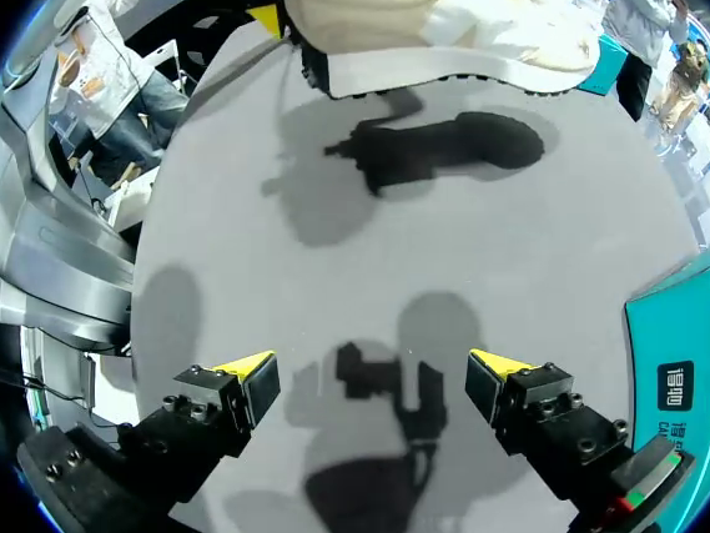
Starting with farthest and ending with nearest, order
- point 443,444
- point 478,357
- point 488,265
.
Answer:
point 488,265 > point 443,444 > point 478,357

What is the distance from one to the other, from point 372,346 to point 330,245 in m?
0.102

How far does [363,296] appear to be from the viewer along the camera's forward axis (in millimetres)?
232

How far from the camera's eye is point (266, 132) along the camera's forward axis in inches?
12.56

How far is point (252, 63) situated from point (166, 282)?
479 mm

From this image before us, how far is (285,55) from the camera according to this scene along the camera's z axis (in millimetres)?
403

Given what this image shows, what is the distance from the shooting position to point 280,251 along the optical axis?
257 mm

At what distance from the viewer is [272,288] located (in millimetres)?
246

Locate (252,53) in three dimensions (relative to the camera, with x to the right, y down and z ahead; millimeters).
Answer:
(-254, -500, 439)

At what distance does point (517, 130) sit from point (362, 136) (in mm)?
210

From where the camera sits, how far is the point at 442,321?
0.707ft

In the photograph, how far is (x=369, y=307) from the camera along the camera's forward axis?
228 millimetres

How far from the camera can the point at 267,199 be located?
0.280 m

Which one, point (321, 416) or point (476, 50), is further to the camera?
point (321, 416)

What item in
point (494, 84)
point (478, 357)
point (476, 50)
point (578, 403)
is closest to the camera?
point (578, 403)

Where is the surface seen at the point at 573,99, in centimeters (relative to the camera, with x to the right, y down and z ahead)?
(39.5, -30.9, 28.4)

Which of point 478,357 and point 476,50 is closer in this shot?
point 478,357

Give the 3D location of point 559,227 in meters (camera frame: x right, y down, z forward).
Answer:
(0.223, -0.042, 0.223)

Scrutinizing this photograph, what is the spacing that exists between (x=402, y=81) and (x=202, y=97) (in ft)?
1.577

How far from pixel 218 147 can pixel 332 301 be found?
28.9 centimetres

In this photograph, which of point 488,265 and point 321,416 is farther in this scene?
point 488,265

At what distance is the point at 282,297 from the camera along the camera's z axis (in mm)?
242

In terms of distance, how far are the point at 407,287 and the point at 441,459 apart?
16.2 cm
